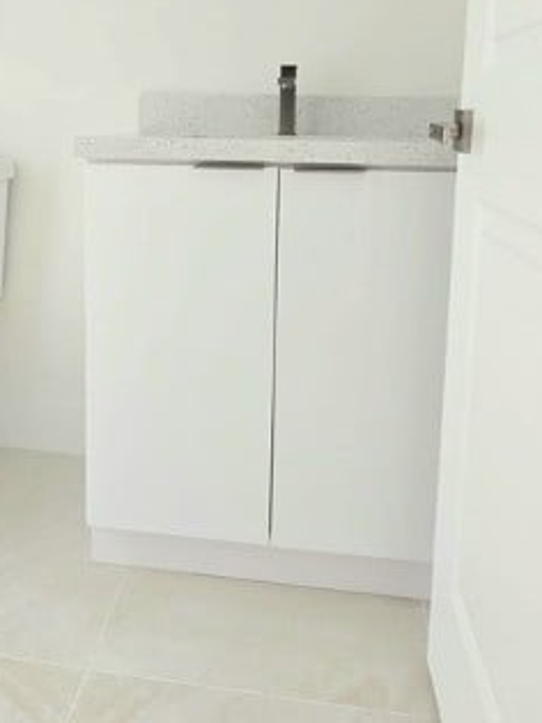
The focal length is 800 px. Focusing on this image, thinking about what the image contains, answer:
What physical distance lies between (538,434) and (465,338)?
34cm

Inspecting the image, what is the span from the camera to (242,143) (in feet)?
4.54

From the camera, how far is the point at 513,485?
950mm

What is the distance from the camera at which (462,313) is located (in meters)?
1.20

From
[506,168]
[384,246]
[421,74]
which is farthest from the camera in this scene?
[421,74]

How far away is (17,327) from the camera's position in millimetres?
2035

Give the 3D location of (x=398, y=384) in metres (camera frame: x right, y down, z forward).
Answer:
(0.22, 0.03, 1.51)

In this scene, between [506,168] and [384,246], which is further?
[384,246]

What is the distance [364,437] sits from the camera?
1.54 m

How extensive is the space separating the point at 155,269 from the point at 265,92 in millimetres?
586

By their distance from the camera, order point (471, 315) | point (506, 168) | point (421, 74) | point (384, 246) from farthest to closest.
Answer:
point (421, 74) → point (384, 246) → point (471, 315) → point (506, 168)

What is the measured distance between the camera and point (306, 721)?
4.49ft

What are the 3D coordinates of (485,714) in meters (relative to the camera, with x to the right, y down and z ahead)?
(0.24, 0.39, 1.06)

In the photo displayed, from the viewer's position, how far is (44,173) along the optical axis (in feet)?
6.23

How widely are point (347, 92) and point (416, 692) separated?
1.17m

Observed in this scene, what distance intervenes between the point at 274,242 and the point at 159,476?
51cm

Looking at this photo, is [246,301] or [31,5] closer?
[246,301]

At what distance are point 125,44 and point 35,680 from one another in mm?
1306

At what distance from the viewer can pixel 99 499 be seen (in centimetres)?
163

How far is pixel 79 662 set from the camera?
1436 millimetres

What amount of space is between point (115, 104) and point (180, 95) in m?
0.16

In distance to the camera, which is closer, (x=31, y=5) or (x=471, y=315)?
(x=471, y=315)

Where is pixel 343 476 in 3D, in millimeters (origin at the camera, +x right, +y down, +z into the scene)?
(124, 193, 1569)
